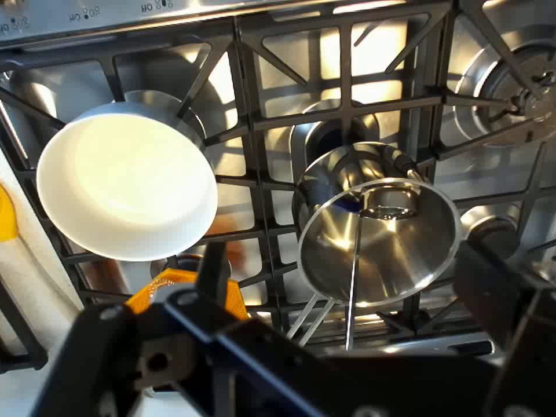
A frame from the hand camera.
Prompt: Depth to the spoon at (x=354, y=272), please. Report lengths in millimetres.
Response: 507

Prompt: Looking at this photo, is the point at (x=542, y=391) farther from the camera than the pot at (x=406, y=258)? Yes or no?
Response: no

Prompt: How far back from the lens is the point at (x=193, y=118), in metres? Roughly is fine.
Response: 0.48

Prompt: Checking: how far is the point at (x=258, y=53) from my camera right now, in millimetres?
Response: 438

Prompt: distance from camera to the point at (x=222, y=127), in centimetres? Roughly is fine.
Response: 50

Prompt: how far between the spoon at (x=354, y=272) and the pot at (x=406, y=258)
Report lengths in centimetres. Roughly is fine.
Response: 6

